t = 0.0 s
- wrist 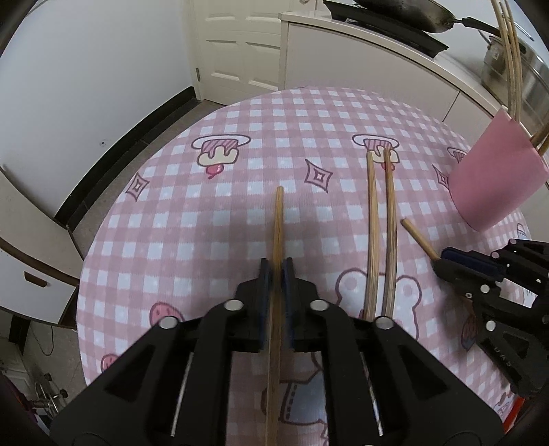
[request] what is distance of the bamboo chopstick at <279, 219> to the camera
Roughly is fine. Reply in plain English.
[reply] Somewhere near 6 inches.
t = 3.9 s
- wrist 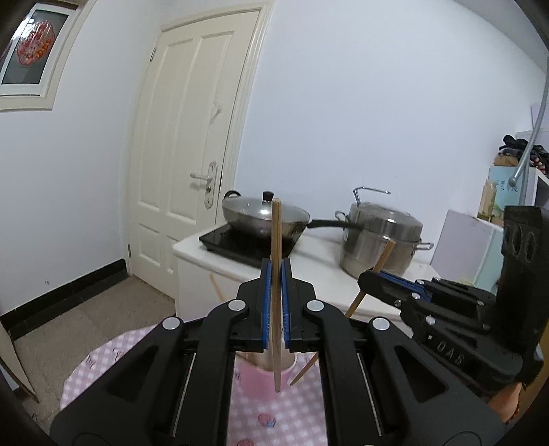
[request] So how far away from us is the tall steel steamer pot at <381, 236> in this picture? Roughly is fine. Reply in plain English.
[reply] Somewhere near 22 inches.
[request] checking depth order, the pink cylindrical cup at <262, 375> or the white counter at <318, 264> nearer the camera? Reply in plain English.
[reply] I'd say the pink cylindrical cup.
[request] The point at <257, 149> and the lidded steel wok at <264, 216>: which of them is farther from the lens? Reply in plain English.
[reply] My answer is the point at <257, 149>.
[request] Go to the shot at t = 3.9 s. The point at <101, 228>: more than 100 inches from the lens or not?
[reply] No.
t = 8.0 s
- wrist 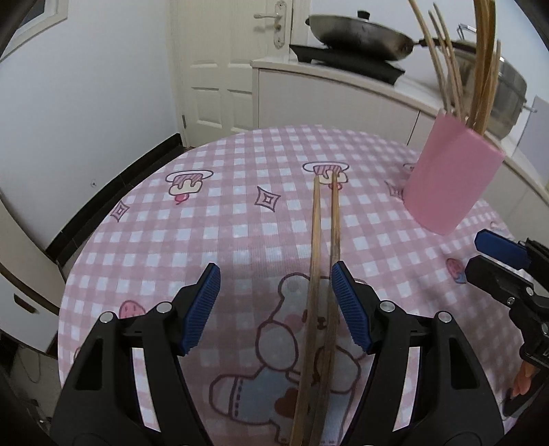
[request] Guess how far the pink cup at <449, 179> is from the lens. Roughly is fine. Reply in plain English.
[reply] The pink cup at <449, 179> sits about 5 inches away.
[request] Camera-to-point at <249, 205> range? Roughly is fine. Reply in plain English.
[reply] Depth: 7 inches.
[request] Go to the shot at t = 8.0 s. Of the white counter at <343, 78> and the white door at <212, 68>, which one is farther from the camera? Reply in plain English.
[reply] The white door is deeper.
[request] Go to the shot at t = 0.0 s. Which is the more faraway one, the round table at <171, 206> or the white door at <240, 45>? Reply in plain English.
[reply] It's the white door.
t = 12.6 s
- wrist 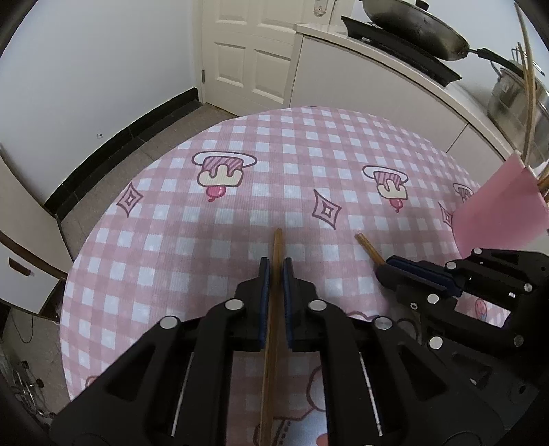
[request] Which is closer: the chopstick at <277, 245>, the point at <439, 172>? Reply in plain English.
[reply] That would be the chopstick at <277, 245>.
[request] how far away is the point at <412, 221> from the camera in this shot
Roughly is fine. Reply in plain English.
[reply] 6 inches from the camera.
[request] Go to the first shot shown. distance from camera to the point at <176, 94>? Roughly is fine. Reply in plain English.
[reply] 49 inches, roughly.
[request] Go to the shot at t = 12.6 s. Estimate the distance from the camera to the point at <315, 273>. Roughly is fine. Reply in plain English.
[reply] Close to 5 inches.
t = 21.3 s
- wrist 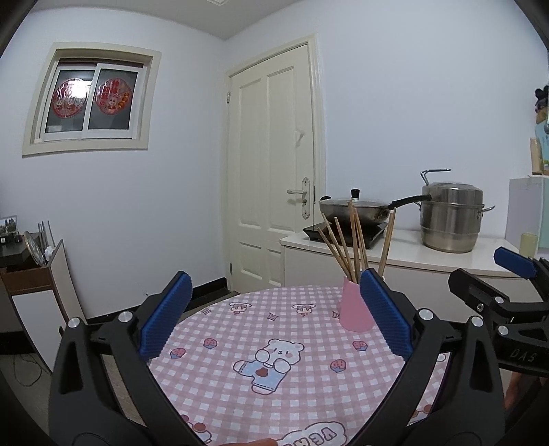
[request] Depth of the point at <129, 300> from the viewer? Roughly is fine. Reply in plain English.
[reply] The depth is 47 inches.
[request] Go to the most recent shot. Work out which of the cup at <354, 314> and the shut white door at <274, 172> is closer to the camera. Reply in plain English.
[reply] The cup.
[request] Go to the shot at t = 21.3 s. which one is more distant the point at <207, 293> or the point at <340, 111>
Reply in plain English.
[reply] The point at <207, 293> is more distant.
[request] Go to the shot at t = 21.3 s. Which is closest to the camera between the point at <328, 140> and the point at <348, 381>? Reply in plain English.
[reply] Going with the point at <348, 381>.
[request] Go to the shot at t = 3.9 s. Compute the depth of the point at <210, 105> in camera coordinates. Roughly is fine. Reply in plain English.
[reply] That's 40 inches.
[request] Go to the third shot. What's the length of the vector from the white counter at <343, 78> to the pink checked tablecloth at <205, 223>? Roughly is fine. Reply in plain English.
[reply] Estimated: 15 inches.
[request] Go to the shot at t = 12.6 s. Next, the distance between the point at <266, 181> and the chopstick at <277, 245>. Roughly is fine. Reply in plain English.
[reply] It's about 2 inches.
